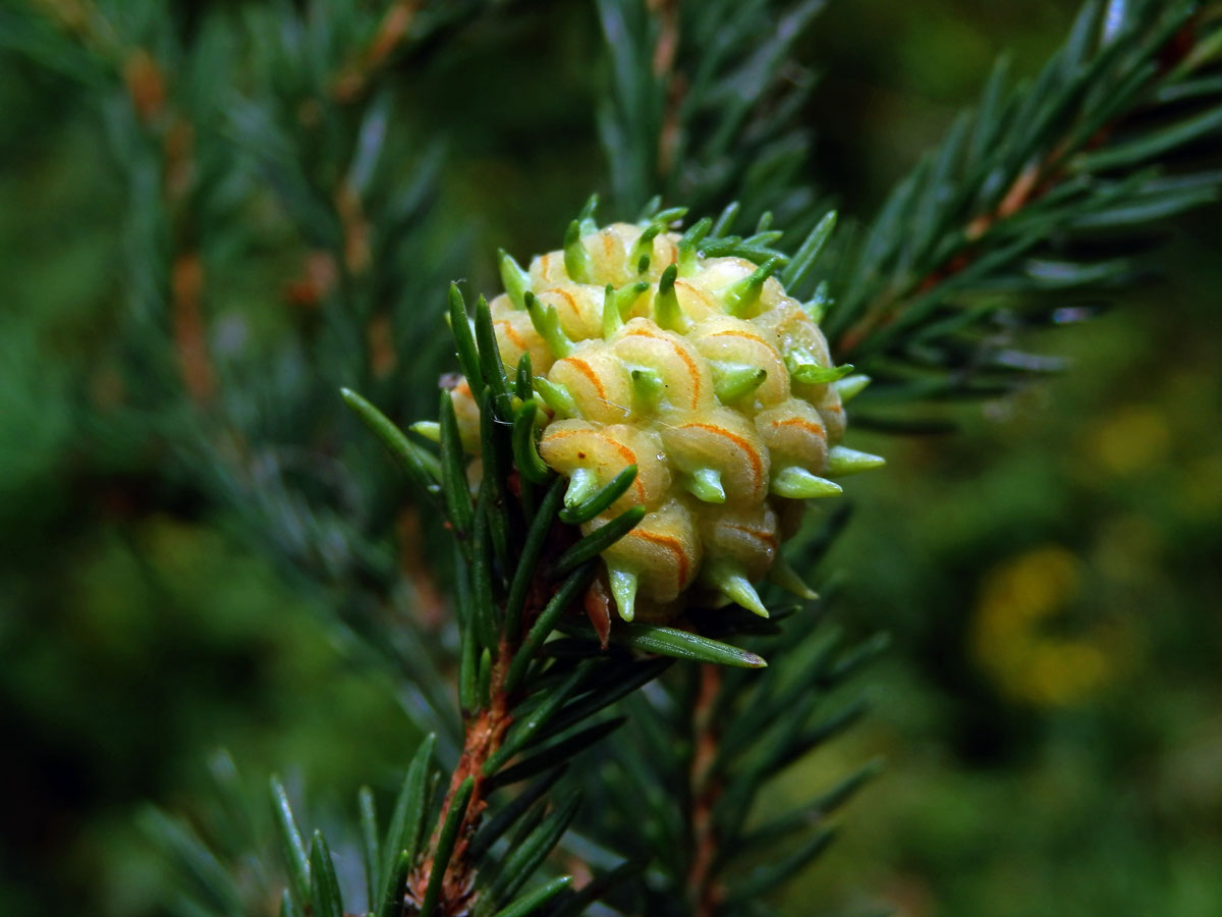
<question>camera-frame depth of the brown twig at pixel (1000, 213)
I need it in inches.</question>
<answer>4.6</answer>
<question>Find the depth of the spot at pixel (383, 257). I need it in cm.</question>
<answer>14.2</answer>
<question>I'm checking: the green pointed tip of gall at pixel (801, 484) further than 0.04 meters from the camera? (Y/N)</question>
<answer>Y</answer>
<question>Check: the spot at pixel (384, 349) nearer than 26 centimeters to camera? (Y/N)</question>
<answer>Y</answer>
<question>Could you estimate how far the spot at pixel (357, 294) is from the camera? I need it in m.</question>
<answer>0.139</answer>
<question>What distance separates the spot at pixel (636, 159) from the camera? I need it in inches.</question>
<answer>4.7</answer>
